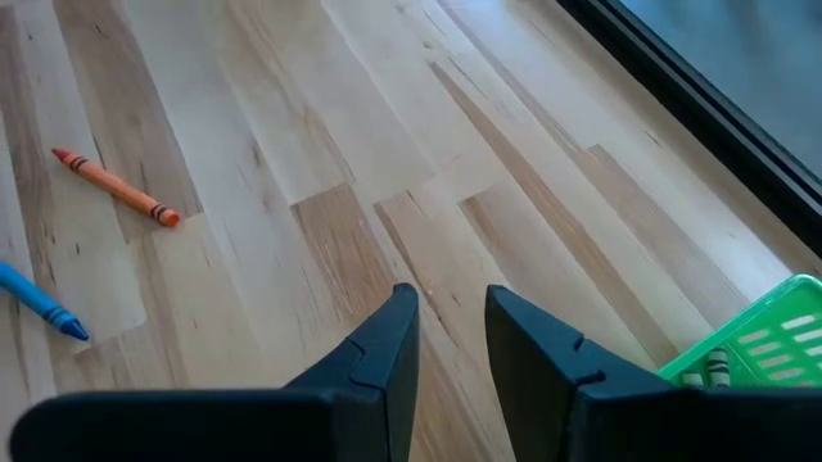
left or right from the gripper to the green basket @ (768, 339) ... right
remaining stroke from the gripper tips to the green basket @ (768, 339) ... 8.1 cm
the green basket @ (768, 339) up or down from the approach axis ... down
